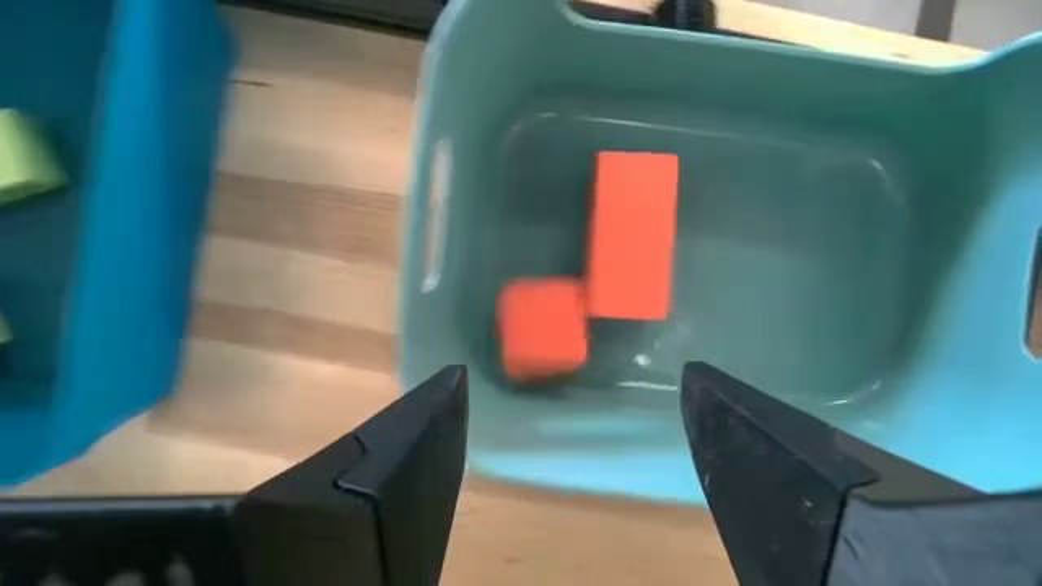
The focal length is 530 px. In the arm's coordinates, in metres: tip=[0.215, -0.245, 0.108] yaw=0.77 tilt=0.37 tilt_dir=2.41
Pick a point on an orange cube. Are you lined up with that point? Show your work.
Orange cube: pixel (541, 326)
Spot straight below the gripper: (564, 346)
Error right in the image ≈ -0.008 m
Error up in the image ≈ 0.008 m
Image right, in the arm's axes = (cos(yaw), sin(yaw)) = (cos(0.77), sin(0.77)) = (0.718, 0.696)
Image up, in the arm's axes = (-sin(yaw), cos(yaw)) = (-0.696, 0.718)
Move = error right · image right + error up · image up = -0.008 · (0.718, 0.696) + 0.008 · (-0.696, 0.718) = (-0.011, 0.000) m
New position = tip + move = (0.215, -0.245) + (-0.011, 0.000) = (0.204, -0.245) m
Length of the move = √((-0.011)² + 0.000²) = 0.011 m
Lined up (within 0.02 m)? 0.011 < 0.02, so yes
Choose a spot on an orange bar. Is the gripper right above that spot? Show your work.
Orange bar: pixel (632, 231)
Spot straight below the gripper: (564, 346)
Error right in the image ≈ 0.025 m
Error up in the image ≈ 0.041 m
Image right, in the arm's axes = (cos(yaw), sin(yaw)) = (cos(0.77), sin(0.77)) = (0.718, 0.696)
Image up, in the arm's axes = (-sin(yaw), cos(yaw)) = (-0.696, 0.718)
Move = error right · image right + error up · image up = 0.025 · (0.718, 0.696) + 0.041 · (-0.696, 0.718) = (-0.011, 0.047) m
New position = tip + move = (0.215, -0.245) + (-0.011, 0.047) = (0.204, -0.198) m
Length of the move = √((-0.011)² + 0.047²) = 0.048 m
Lined up (within 0.02 m)? 0.048 ≥ 0.02, so no
